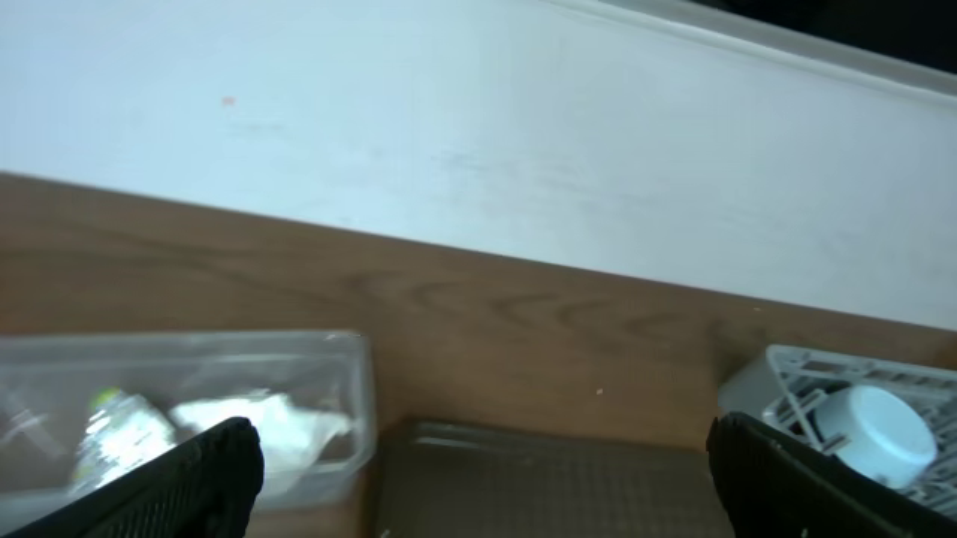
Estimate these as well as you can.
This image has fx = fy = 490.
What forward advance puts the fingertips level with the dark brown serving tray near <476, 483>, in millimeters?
270mm
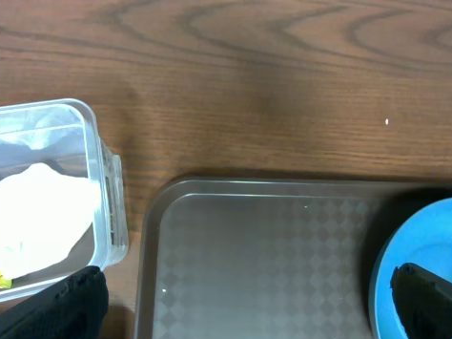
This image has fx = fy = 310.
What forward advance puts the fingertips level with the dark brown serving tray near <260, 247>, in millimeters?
173mm
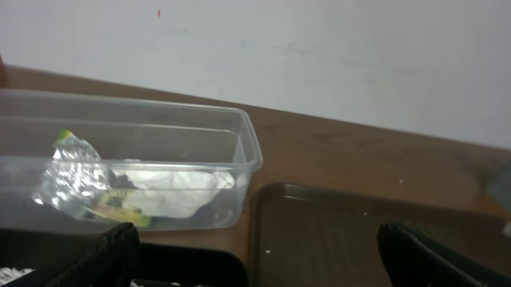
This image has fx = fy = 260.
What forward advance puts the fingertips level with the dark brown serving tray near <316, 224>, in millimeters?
178mm
